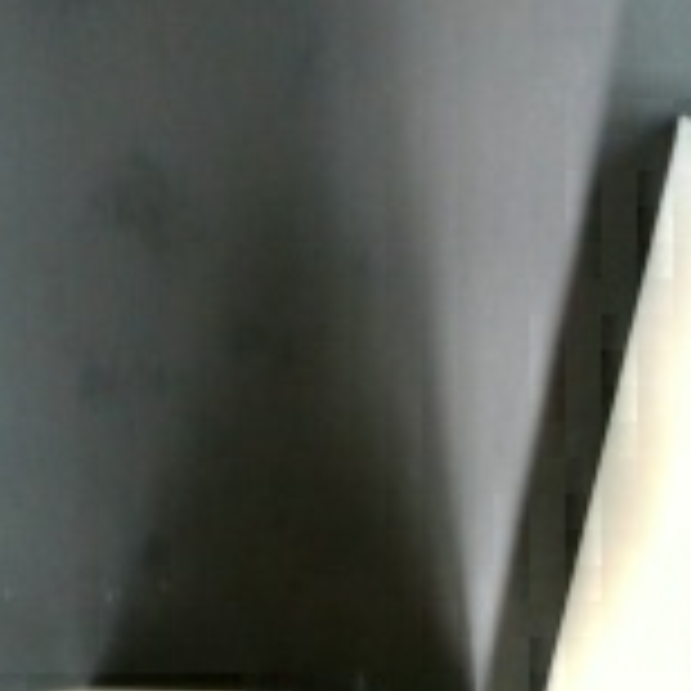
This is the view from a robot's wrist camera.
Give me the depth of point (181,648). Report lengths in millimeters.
205 mm
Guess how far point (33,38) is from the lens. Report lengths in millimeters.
152 mm
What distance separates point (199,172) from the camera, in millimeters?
164 mm
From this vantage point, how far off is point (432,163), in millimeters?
168 mm
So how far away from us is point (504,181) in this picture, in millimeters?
171 mm
